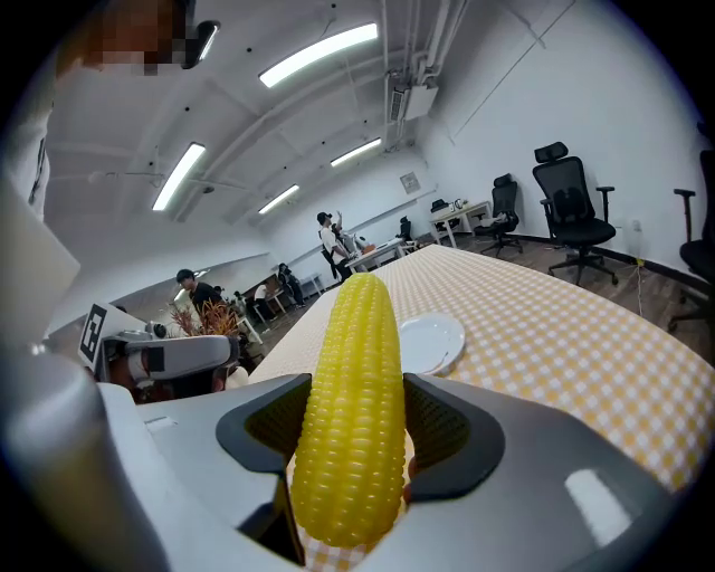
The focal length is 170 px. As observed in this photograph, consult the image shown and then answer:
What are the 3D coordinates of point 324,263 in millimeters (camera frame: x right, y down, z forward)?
(-1023, -791, 5190)

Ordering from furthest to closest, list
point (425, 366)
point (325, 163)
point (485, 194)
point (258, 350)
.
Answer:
point (325, 163)
point (258, 350)
point (485, 194)
point (425, 366)

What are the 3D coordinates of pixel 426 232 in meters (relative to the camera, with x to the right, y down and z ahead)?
(2.044, -1.641, 4.648)

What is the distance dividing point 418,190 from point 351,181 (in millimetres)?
1938

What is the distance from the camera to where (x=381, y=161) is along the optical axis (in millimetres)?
4101

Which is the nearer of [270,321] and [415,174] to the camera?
[415,174]

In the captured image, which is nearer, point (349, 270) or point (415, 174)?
point (349, 270)

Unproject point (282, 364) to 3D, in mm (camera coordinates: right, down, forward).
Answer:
(-215, 219, 435)

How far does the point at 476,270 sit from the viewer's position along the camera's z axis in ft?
1.32

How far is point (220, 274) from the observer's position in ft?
14.68

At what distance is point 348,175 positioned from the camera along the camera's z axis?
429.1cm

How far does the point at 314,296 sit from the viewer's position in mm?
5387

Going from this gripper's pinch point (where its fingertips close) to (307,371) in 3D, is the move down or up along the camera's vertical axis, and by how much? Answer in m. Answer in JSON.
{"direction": "down", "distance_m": 0.135}

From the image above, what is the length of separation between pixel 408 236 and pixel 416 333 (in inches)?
181.15

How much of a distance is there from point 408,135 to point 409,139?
193 millimetres

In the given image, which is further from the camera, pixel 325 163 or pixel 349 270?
pixel 325 163

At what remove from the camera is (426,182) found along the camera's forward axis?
417.2 centimetres

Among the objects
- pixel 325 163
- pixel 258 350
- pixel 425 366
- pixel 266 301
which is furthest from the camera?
pixel 266 301

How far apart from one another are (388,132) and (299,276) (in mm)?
4795

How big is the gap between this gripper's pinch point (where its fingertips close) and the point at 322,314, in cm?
62.2

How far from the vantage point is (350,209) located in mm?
4625

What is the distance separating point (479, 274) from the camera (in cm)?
37.7

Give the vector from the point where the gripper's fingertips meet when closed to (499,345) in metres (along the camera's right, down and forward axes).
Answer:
(0.200, 0.025, 0.074)

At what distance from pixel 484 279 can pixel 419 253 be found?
607 millimetres

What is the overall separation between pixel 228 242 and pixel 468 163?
553.9cm

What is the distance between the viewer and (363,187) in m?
4.39

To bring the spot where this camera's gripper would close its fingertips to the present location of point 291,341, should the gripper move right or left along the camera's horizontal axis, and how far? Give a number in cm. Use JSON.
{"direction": "left", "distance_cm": 23.7}
